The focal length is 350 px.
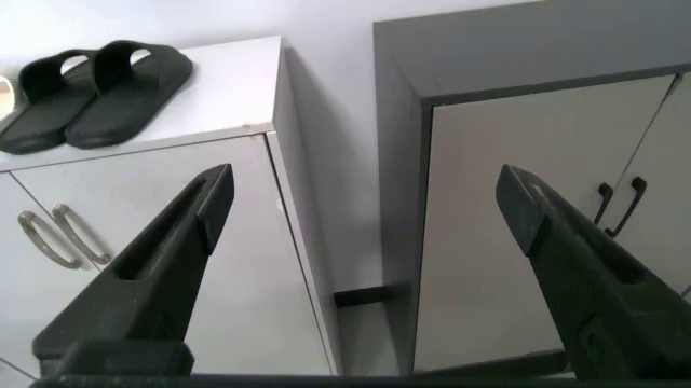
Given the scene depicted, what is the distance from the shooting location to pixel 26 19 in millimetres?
489

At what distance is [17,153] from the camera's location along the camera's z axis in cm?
33.3

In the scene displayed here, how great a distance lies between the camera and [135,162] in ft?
1.16

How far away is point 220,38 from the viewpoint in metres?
0.55

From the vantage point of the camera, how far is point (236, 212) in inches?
16.13

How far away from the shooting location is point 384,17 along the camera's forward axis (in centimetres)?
56.8

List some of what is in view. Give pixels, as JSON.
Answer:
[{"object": "black slippers", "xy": [97, 89]}, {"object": "handles", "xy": [68, 233]}]

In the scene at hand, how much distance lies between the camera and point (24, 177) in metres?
0.34

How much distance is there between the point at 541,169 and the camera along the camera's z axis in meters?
0.44
